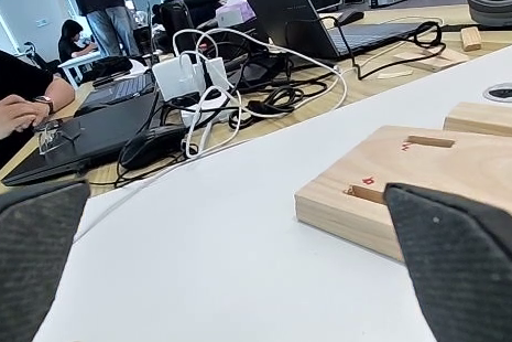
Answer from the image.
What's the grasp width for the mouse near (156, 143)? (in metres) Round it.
0.05 metres
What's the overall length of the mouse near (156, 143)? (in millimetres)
108 millimetres
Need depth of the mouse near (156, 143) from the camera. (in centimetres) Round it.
49 centimetres
